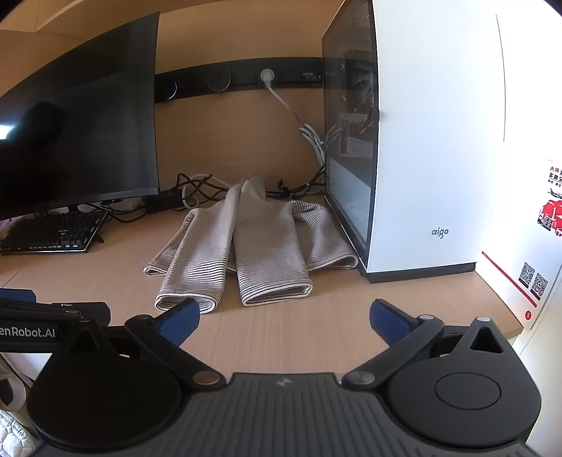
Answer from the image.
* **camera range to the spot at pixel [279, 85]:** 0.60m.
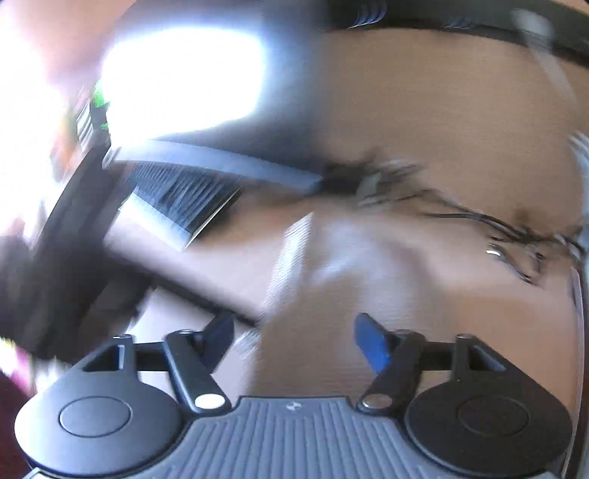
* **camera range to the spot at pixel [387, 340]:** 0.09m.
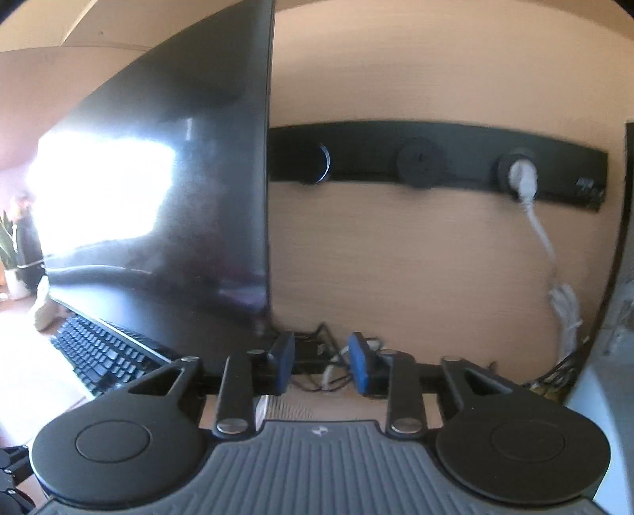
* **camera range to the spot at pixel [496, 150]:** 0.28m.
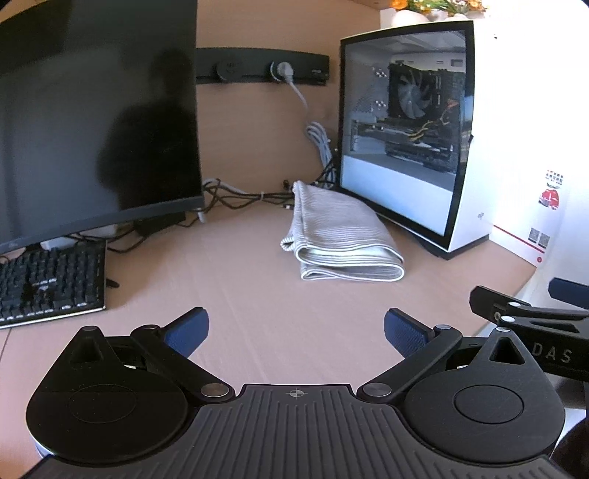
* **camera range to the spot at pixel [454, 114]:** 0.33m.
